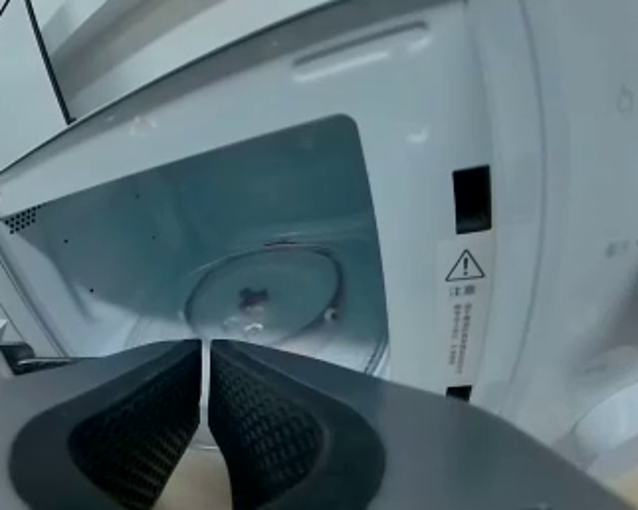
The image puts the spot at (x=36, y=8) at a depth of five hundred sixty-four millimetres.
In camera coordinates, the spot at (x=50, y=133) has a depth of seven hundred millimetres.
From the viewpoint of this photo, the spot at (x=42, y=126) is six hundred eighty-eight millimetres away.
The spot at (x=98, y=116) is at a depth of ninety-five millimetres.
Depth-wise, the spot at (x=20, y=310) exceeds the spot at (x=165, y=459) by ninety-six millimetres.
